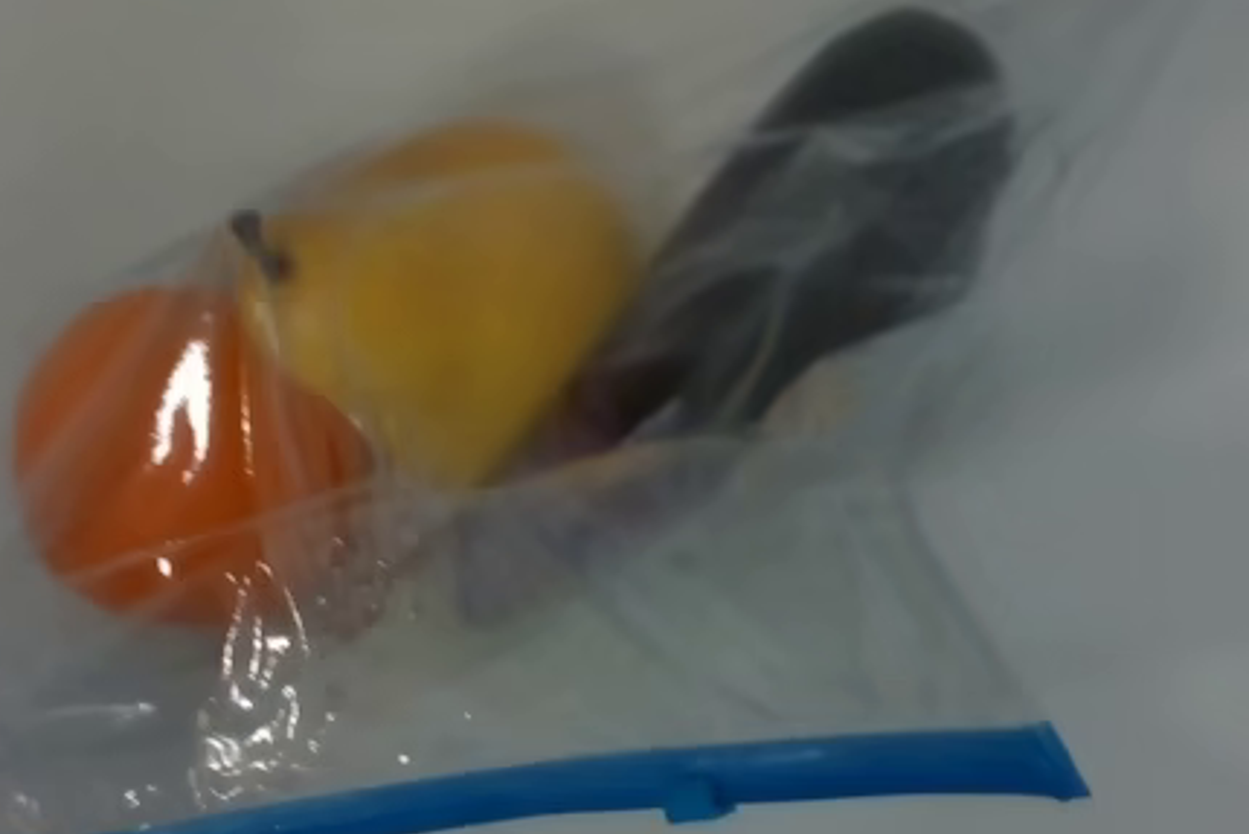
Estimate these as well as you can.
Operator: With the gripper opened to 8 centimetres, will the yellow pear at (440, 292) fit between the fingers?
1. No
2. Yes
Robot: 2. Yes
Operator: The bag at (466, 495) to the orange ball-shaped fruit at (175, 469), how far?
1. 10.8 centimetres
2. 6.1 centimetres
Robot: 2. 6.1 centimetres
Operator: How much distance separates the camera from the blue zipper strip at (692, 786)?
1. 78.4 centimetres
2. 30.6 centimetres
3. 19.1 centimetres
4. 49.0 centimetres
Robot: 2. 30.6 centimetres
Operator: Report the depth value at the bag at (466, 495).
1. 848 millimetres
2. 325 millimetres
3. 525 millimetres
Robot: 2. 325 millimetres
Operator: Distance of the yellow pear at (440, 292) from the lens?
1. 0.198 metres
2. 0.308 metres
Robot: 2. 0.308 metres
